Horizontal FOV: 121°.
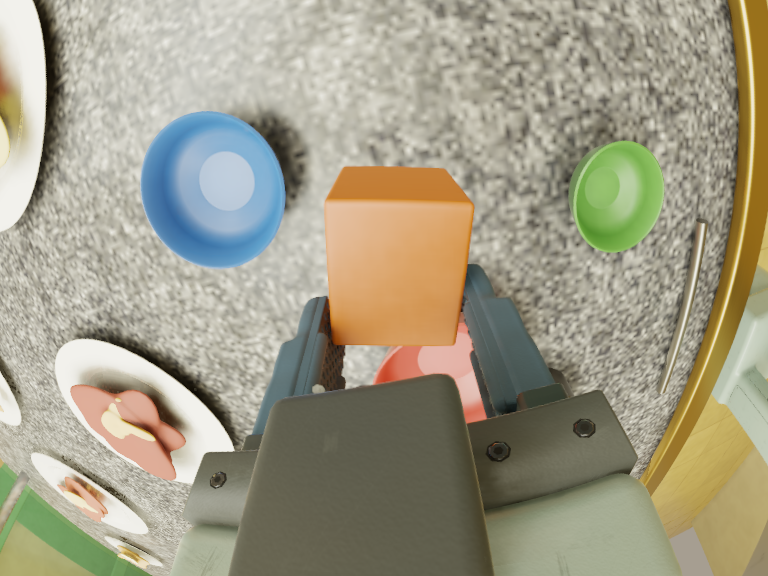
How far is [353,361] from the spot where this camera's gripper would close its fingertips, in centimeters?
28.5

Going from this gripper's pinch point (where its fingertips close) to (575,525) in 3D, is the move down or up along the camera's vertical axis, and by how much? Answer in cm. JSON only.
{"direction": "down", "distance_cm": 2.9}

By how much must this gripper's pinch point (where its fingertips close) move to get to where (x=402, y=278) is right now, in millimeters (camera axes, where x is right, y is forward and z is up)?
(0, -30, 12)

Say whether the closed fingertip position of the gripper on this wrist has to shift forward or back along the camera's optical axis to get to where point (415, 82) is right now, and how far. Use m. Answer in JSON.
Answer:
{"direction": "forward", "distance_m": 0.119}

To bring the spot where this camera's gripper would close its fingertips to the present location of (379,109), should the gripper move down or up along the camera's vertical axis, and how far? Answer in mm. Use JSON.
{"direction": "up", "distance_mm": 163}

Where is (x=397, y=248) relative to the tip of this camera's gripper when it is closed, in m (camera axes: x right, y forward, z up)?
(-0.002, -0.035, 0.022)

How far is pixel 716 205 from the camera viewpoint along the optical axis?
0.32 m

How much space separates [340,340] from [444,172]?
0.09m

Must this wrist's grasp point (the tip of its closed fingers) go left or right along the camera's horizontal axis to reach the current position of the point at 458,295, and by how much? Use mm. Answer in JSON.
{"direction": "right", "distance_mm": 21}

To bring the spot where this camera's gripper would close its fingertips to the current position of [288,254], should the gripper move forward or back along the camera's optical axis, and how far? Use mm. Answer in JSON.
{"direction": "forward", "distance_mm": 200}

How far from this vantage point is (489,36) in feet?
0.83

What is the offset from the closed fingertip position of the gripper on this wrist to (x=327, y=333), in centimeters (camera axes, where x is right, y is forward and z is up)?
(-2.8, -1.6, -0.9)

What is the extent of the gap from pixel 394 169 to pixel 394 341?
7.6cm

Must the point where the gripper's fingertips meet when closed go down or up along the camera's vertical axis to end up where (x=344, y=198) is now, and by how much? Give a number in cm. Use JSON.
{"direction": "up", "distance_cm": 3.8}

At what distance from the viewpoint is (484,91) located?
279mm

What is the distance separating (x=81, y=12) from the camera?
20.8 cm

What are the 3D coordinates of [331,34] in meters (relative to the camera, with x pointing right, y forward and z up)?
(-0.044, 0.254, 0.214)

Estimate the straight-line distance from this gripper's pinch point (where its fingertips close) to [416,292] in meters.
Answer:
0.03

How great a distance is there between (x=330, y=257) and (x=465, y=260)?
0.154ft

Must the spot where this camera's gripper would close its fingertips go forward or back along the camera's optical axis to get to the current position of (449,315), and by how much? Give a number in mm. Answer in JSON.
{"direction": "back", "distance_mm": 22}
